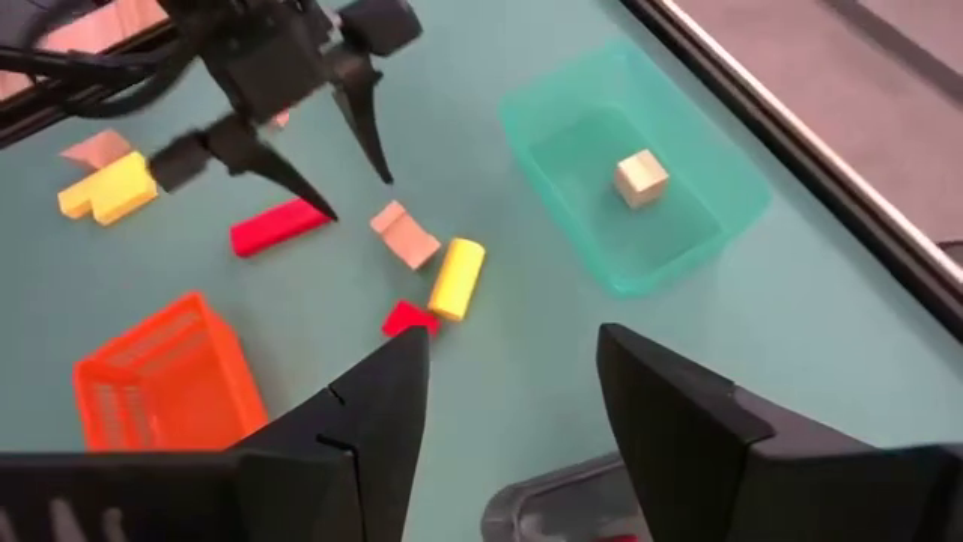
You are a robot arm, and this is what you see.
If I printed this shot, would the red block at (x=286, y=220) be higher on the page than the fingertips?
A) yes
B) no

A

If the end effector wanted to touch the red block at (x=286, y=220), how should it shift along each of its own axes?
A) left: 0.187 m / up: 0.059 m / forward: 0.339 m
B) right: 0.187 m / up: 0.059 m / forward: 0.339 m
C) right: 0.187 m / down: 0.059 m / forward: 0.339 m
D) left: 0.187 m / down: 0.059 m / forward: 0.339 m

D

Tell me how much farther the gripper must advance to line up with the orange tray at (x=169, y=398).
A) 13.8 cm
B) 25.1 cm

B

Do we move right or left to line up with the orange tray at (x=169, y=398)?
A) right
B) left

B

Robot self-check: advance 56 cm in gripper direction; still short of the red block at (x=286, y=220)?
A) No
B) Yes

A

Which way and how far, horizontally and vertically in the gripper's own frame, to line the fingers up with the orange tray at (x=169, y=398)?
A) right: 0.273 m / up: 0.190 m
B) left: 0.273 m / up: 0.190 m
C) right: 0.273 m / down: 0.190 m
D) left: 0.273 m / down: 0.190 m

D

